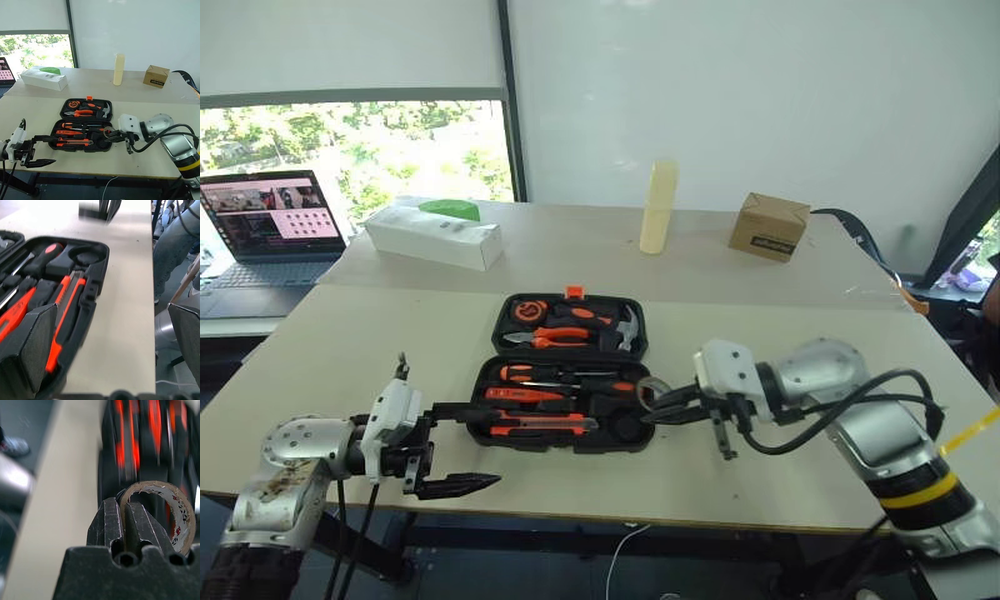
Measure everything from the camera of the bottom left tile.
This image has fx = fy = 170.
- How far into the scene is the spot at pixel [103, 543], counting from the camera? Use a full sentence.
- In camera coordinates, the spot at pixel [103, 543] has a depth of 6.3 centimetres.
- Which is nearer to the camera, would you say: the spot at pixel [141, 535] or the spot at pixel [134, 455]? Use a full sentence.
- Looking at the spot at pixel [141, 535] and the spot at pixel [134, 455], what sits nearer the lens is the spot at pixel [141, 535].
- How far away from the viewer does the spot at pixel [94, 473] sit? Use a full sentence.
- The estimated depth of the spot at pixel [94, 473] from the camera is 21.1 centimetres.
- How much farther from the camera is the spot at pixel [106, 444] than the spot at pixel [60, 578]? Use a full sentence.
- In this image, the spot at pixel [106, 444] is behind the spot at pixel [60, 578] by roughly 16.8 centimetres.
